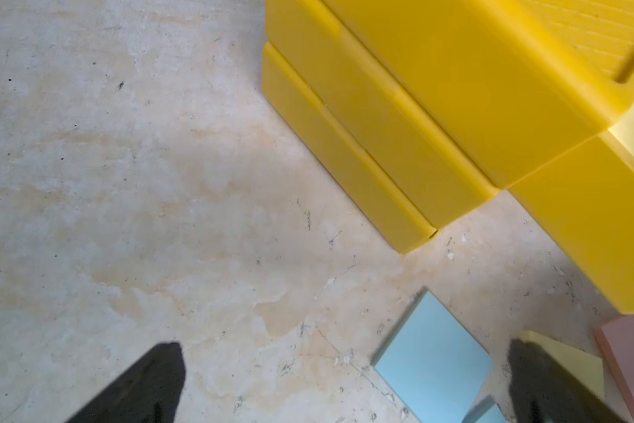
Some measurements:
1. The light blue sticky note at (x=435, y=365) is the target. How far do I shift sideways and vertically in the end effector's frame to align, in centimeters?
right: 6.9 cm and down: 17.7 cm
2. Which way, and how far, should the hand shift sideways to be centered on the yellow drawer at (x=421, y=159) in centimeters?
right: 4.5 cm
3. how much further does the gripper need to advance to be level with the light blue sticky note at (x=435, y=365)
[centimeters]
~12.0 cm
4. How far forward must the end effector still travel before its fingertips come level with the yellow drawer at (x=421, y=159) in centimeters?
~13.7 cm
